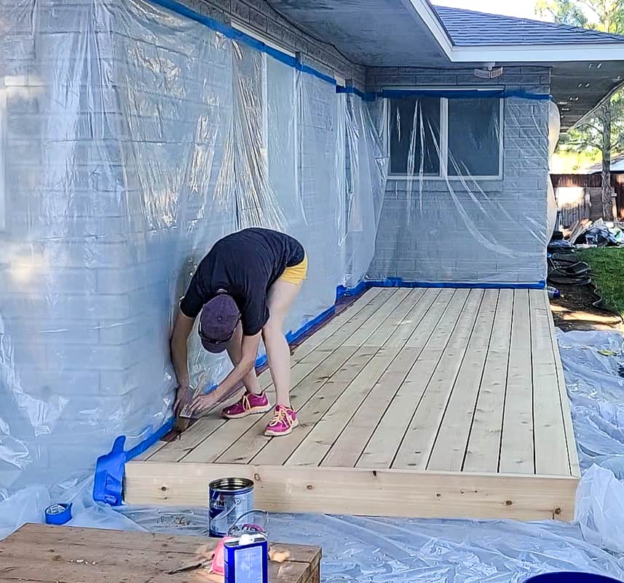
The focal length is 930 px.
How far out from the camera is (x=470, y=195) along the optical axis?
9016 mm

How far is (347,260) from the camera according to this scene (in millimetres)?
8203

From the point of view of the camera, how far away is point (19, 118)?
3.38 m

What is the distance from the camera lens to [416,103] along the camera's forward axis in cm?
898

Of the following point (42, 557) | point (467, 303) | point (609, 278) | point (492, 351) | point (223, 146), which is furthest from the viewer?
point (609, 278)

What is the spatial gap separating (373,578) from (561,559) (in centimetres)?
61

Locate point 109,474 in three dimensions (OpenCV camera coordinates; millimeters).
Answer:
(-768, 692, 3510)

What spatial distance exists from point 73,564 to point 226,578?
0.56m

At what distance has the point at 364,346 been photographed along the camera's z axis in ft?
19.8

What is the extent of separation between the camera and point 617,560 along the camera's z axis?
2.98 m

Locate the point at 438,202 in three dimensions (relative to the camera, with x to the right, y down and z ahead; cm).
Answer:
(124, -87, 905)

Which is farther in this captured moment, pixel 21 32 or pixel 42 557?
pixel 21 32

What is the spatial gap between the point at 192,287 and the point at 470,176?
5.67m

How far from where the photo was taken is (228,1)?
4.92 metres

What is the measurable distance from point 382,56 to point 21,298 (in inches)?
209

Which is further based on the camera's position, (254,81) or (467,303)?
(467,303)

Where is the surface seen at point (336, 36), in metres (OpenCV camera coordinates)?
(0.18, -1.90, 6.90)

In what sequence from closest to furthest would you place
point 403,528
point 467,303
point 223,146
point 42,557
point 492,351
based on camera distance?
1. point 42,557
2. point 403,528
3. point 223,146
4. point 492,351
5. point 467,303

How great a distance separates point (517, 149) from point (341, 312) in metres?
2.74

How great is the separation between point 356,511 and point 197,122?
1903mm

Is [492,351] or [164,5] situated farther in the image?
[492,351]

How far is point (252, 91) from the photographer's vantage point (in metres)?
5.24

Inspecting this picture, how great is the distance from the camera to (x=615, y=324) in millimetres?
9008
